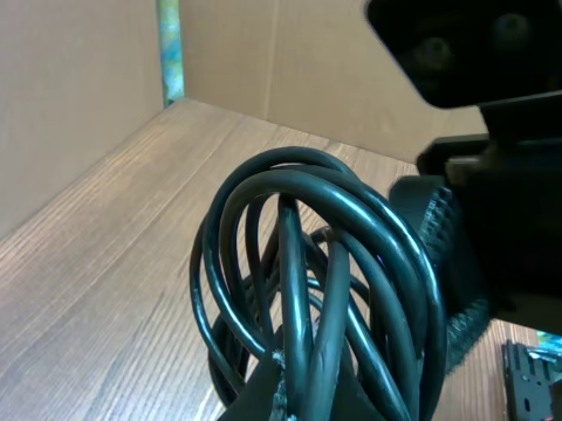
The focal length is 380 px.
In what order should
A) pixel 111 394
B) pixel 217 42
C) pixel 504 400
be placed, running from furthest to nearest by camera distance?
pixel 217 42, pixel 504 400, pixel 111 394

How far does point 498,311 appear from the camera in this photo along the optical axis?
0.135 metres

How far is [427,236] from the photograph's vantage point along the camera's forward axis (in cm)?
10.9

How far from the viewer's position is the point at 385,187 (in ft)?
2.533

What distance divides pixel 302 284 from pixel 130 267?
53.9 cm

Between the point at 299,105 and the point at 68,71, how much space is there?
0.437m

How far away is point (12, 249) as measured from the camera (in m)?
0.575

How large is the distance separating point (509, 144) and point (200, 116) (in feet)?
2.732

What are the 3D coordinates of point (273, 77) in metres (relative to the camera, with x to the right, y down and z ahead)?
(-0.015, -0.287, 0.825)

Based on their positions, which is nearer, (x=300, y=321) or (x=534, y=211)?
(x=300, y=321)

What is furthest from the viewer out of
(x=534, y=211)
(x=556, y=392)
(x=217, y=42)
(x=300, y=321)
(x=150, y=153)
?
(x=217, y=42)

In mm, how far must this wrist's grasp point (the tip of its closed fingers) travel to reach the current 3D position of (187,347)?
440

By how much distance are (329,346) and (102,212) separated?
64.4 cm

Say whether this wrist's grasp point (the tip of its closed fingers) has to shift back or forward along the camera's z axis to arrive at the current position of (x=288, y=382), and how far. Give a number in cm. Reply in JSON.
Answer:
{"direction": "back", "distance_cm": 2.7}

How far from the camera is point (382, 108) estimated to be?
77.9 cm

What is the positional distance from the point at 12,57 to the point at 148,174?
0.869ft

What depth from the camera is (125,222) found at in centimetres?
63.3

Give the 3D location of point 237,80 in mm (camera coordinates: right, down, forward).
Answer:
(-97, -292, 862)

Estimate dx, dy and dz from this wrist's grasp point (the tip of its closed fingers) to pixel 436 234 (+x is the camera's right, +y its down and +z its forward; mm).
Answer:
(40, -27, 16)

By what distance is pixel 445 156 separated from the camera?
0.131 metres

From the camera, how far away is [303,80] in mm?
803

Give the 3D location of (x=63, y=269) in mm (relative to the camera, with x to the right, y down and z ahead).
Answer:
(-305, 83, 559)

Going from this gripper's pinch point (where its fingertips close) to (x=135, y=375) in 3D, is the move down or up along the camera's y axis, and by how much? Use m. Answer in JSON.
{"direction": "down", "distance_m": 0.163}

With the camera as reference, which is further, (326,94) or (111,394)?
(326,94)

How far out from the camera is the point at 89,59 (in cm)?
63.7

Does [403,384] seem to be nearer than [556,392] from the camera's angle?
Yes

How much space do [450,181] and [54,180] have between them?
678 millimetres
